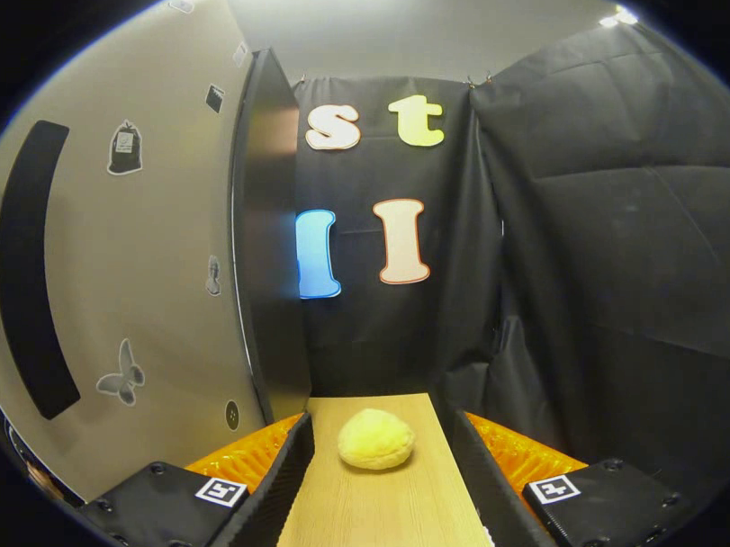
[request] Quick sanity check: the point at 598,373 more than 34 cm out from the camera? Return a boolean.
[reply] True
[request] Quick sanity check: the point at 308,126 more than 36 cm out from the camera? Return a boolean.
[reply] True
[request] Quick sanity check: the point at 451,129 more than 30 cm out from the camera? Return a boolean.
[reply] True
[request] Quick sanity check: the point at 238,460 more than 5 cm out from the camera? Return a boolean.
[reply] True
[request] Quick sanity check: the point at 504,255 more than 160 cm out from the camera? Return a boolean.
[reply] False
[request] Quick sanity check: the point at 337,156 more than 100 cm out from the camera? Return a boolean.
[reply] False
